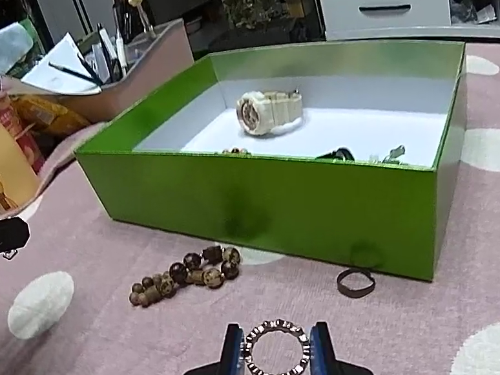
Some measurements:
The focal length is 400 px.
Prompt: What length does the cream watch have? Tell me briefly.
Response: Roughly 6.4 cm.

Prompt: between the cream watch and the green box which is further from camera
Tell me briefly.
Response: The cream watch, I'd say.

